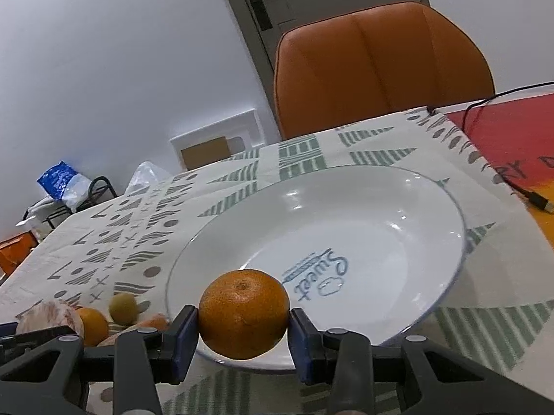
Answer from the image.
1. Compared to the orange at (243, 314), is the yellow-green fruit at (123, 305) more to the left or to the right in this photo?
Left.
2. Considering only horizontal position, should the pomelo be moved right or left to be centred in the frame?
Right.
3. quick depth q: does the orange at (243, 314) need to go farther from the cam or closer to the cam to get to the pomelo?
Farther.
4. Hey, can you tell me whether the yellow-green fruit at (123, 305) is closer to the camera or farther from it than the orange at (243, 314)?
Farther.
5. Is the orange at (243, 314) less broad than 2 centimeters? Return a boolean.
False
